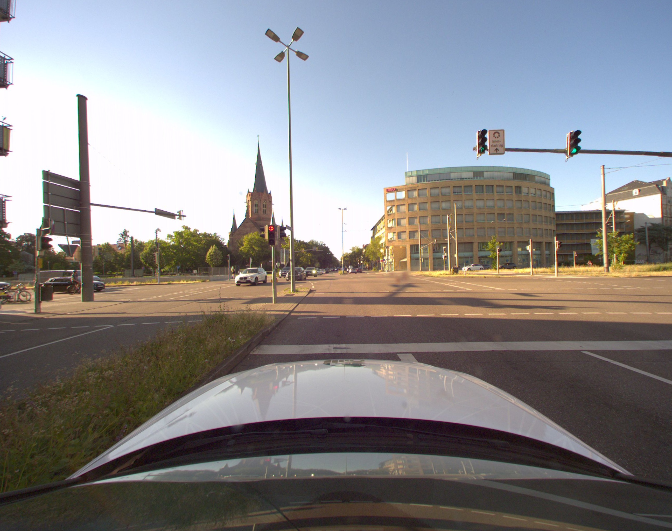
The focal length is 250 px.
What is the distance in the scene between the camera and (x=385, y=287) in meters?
15.3

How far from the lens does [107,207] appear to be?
51.2ft

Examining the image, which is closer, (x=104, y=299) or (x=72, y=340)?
(x=72, y=340)

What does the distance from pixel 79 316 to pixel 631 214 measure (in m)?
122

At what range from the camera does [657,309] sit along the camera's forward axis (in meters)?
7.74

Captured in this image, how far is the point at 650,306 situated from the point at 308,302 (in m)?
11.8

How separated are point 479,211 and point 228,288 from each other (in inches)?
2447

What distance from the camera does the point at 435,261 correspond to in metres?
63.9

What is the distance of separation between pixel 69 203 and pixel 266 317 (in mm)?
15912

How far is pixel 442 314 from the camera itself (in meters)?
7.43

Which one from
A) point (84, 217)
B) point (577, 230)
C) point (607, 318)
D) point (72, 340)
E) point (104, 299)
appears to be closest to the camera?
point (72, 340)

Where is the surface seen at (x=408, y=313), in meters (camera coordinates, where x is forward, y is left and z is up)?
(7.71, -2.08, -1.49)

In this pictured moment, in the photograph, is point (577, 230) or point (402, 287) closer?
point (402, 287)

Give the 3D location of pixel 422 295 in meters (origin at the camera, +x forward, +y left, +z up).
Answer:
(11.65, -3.78, -1.45)

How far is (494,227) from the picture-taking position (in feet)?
206

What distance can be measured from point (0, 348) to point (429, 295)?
1326 centimetres

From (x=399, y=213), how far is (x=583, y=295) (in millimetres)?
56914

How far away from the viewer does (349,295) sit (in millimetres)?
12452

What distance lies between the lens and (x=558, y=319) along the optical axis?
6591mm

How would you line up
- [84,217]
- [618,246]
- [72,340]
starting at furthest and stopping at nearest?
[618,246] > [84,217] > [72,340]

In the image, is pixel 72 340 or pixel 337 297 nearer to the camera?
pixel 72 340

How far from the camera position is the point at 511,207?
207 ft

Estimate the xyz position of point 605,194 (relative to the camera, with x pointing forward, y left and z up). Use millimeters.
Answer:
(26908, -28355, 7354)
